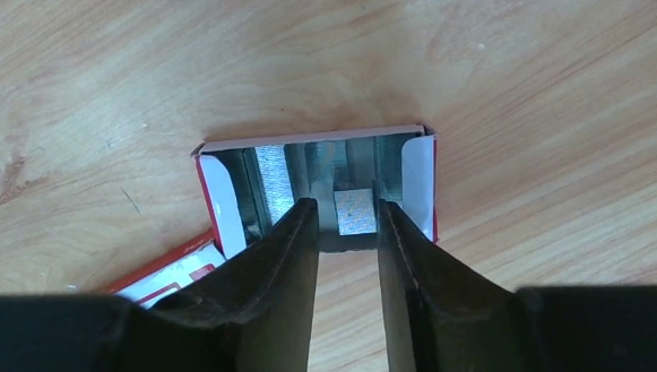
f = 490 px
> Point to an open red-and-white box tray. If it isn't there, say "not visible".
<308, 137>
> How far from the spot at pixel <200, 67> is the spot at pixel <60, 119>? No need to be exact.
2 inches
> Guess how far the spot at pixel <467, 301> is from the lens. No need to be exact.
3 inches
